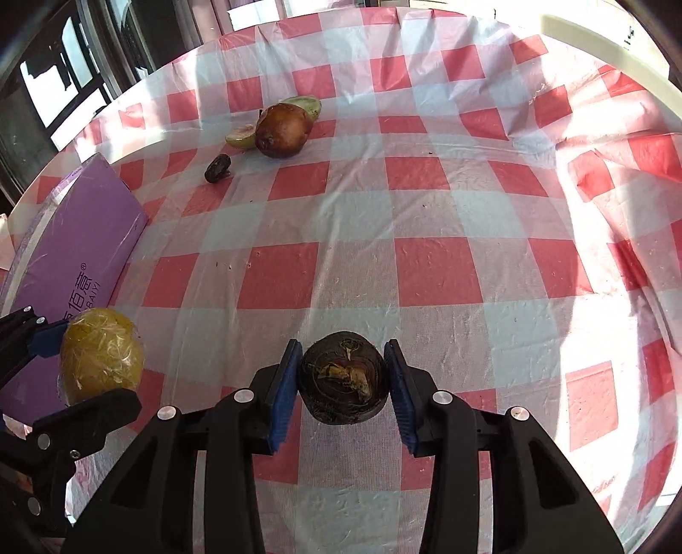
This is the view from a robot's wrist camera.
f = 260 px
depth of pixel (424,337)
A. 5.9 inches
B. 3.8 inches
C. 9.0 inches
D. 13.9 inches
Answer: A
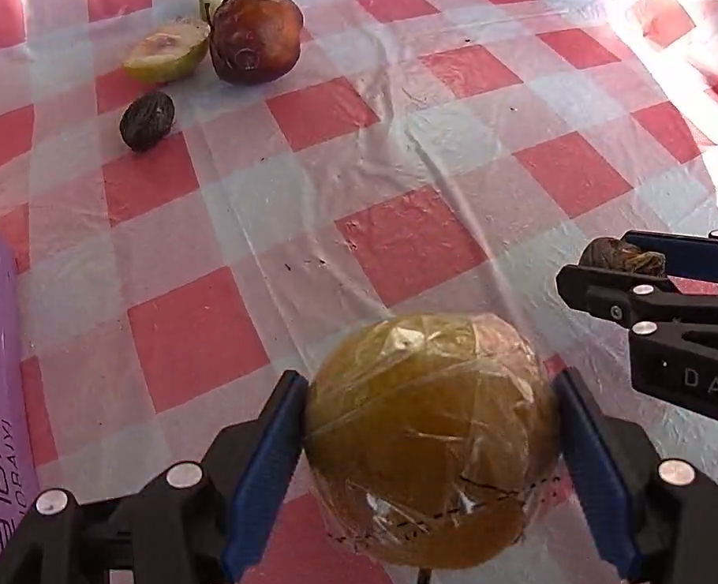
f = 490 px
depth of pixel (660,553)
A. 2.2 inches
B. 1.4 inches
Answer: A
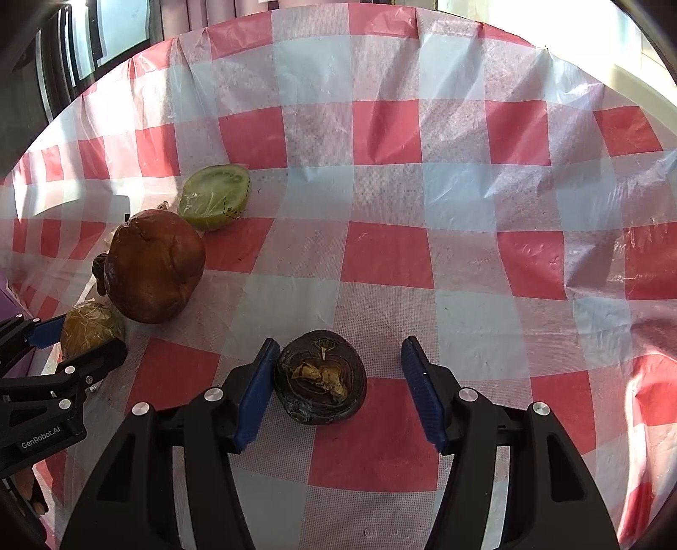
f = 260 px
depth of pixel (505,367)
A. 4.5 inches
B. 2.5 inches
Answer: A
